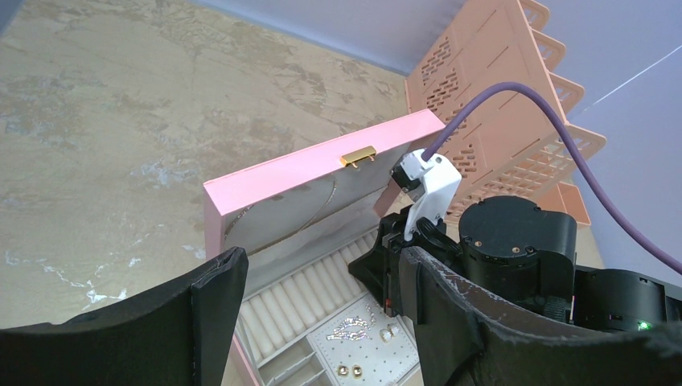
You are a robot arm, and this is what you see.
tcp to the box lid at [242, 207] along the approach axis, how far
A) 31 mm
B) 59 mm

B

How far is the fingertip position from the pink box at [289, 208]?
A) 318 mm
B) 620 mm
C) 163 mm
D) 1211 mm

C

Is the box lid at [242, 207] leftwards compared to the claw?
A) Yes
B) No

A

